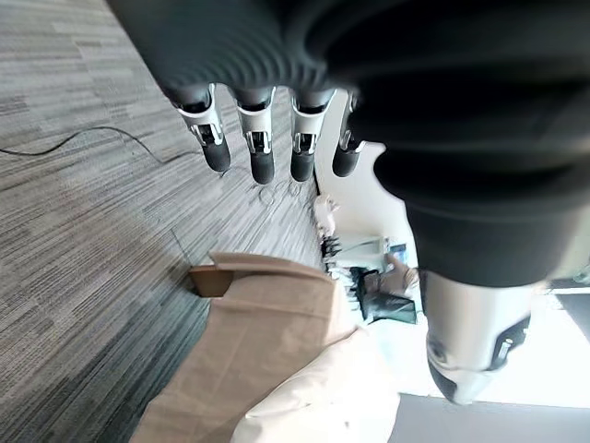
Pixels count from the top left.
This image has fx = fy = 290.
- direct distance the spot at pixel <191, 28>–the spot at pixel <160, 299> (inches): 37.4
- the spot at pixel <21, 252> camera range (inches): 22.8
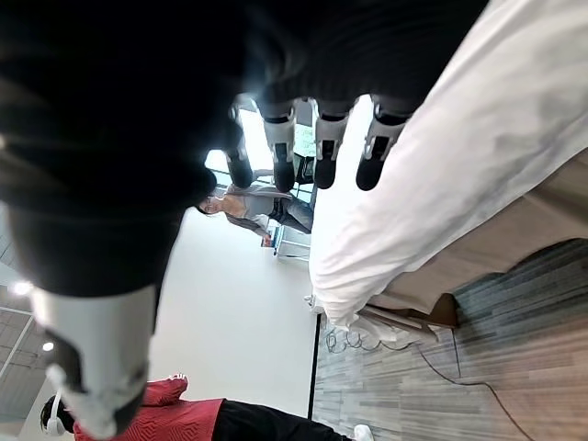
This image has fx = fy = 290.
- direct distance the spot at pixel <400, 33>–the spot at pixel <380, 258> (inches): 22.0
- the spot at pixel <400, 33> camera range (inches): 2.6
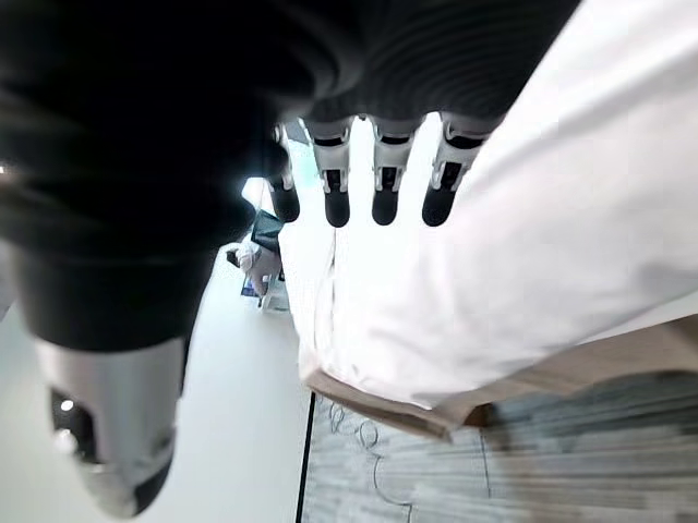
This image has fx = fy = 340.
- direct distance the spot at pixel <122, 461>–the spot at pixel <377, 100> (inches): 4.1
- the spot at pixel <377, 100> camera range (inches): 3.2
